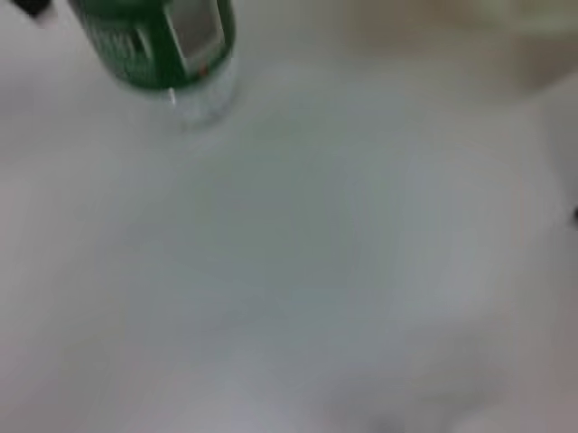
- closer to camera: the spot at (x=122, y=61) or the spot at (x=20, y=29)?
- the spot at (x=122, y=61)
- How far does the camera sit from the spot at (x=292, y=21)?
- 28 cm
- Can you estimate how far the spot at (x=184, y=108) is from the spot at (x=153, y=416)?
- 14 cm
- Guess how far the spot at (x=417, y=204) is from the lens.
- 25 cm
